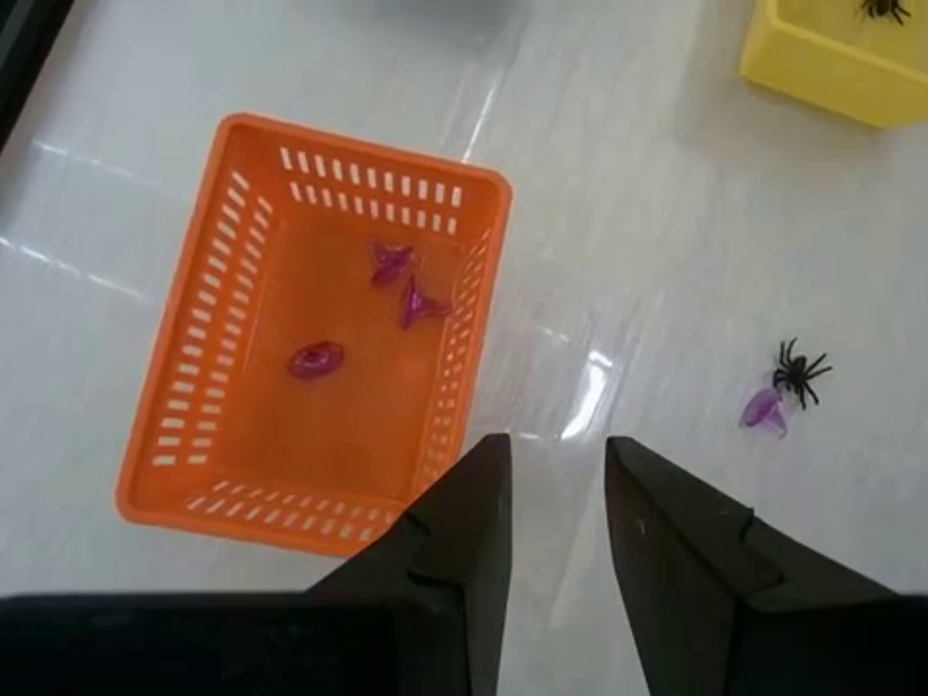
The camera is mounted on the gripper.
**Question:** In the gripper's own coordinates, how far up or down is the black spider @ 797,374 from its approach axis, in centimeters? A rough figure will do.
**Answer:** 6cm down.

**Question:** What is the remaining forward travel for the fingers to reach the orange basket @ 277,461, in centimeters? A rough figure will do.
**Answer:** 14cm.

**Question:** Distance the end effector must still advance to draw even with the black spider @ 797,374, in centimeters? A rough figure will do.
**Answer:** 19cm.

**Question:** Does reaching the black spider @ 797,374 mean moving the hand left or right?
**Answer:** Right.

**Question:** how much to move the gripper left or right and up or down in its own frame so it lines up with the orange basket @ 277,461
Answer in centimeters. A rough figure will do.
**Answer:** 11cm left / 8cm down.

